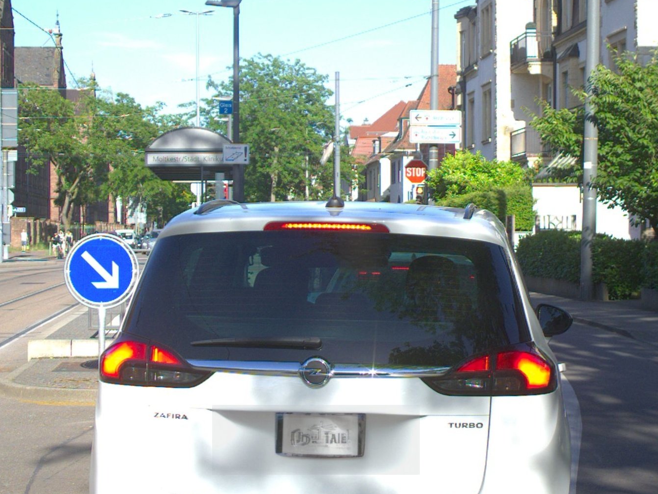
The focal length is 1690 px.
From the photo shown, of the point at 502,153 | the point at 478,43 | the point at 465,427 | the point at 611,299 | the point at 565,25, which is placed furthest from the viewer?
the point at 478,43

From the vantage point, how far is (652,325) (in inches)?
1040

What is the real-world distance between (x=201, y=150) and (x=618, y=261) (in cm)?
894

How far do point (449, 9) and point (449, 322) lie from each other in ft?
178

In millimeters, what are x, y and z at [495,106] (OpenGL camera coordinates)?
(7008, 5891, -71255)

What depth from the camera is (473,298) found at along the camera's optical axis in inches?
234

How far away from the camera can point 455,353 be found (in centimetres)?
591

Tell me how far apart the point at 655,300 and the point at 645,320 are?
20.3ft

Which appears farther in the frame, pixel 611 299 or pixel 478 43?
pixel 478 43

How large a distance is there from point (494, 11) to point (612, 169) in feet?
122

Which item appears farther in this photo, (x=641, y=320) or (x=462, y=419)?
(x=641, y=320)

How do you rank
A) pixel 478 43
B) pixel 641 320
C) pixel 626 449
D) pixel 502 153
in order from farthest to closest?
pixel 478 43, pixel 502 153, pixel 641 320, pixel 626 449

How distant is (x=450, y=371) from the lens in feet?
19.1

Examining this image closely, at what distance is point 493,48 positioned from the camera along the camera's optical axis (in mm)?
71453

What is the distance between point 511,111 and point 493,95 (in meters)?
4.57

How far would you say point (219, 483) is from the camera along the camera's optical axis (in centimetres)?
590

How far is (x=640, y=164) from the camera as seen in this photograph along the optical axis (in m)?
34.7

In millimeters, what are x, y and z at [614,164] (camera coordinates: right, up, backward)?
(5939, 1702, -35106)

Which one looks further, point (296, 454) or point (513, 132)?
point (513, 132)

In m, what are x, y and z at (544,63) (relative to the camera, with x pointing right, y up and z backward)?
(8.12, 6.89, -63.80)

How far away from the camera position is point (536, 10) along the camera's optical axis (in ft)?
219

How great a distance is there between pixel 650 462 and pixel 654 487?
1.21 meters

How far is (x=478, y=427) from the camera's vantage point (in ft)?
19.0
